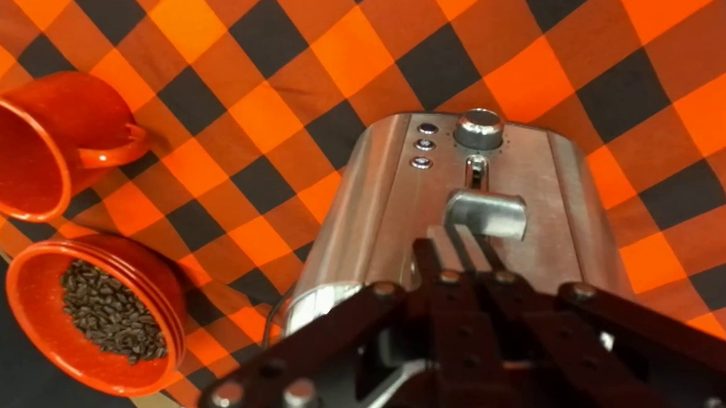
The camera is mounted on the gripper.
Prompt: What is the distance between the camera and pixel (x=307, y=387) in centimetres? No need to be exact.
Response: I'd estimate 9 centimetres.

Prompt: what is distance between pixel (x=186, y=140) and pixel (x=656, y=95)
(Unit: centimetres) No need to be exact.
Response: It comes to 34 centimetres.

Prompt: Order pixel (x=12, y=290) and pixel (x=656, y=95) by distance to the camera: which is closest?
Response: Pixel (x=656, y=95), it seems.

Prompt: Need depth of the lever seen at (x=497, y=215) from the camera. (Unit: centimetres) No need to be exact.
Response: The depth is 20 centimetres.

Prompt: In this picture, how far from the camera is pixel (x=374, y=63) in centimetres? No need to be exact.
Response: 31 centimetres.

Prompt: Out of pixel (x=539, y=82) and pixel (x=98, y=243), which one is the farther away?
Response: I think pixel (x=98, y=243).

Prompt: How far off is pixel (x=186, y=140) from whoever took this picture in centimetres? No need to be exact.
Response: I'd estimate 38 centimetres.

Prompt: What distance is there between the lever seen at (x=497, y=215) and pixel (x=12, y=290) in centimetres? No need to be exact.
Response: Close to 43 centimetres.

